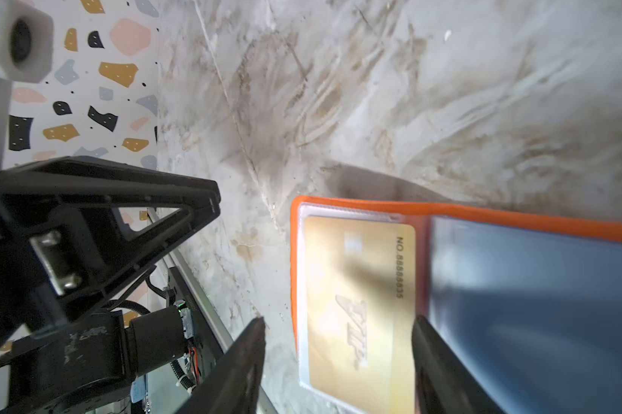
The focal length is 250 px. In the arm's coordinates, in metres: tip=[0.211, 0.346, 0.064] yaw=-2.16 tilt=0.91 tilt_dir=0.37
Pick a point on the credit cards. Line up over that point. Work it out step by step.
Credit cards: at (358, 295)
Where the gripper would land: (373, 310)
Error right in the picture ≈ -0.007 m
Error up in the picture ≈ 0.005 m
Picture right, in the arm's axes = (cos(yaw), sin(yaw)) = (cos(-2.16), sin(-2.16)) = (-0.556, -0.831)
Picture up, in the arm's axes = (-sin(yaw), cos(yaw)) = (0.831, -0.556)
Move = error right × picture right + error up × picture up = -0.007 × (-0.556, -0.831) + 0.005 × (0.831, -0.556) = (0.008, 0.003) m
Goal = tip + move = (0.211, 0.346) + (0.008, 0.003) = (0.219, 0.349) m
Distance to move = √(0.008² + 0.003²) = 0.009 m
Already lined up (within 0.02 m)? 0.009 < 0.02, so yes
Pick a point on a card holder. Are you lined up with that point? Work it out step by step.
Card holder: at (530, 221)
Where the gripper would land: (373, 310)
Error right in the picture ≈ 0.052 m
Error up in the picture ≈ 0.039 m
Picture right, in the arm's axes = (cos(yaw), sin(yaw)) = (cos(-2.16), sin(-2.16)) = (-0.556, -0.831)
Picture up, in the arm's axes = (-sin(yaw), cos(yaw)) = (0.831, -0.556)
Move = error right × picture right + error up × picture up = 0.052 × (-0.556, -0.831) + 0.039 × (0.831, -0.556) = (0.003, -0.065) m
Goal = tip + move = (0.211, 0.346) + (0.003, -0.065) = (0.214, 0.281) m
Distance to move = √(0.003² + (-0.065)²) = 0.065 m
Lined up (within 0.02 m)? 0.065 ≥ 0.02, so no
